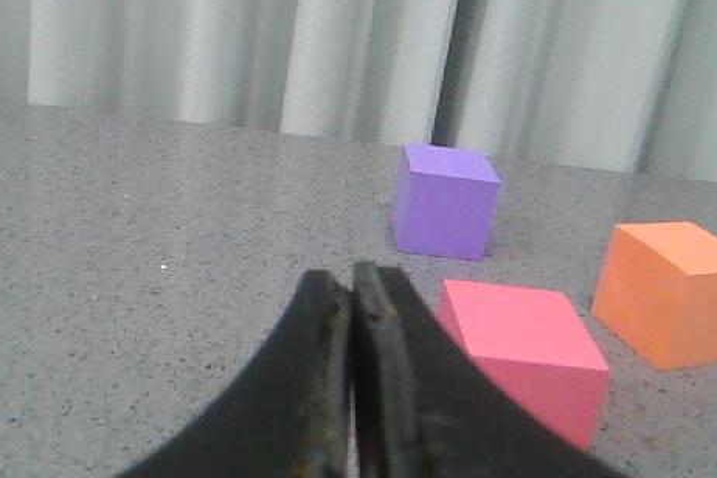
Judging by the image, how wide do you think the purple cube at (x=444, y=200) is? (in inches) 2.7 in
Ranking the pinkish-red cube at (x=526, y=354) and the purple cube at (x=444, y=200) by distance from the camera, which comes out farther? The purple cube
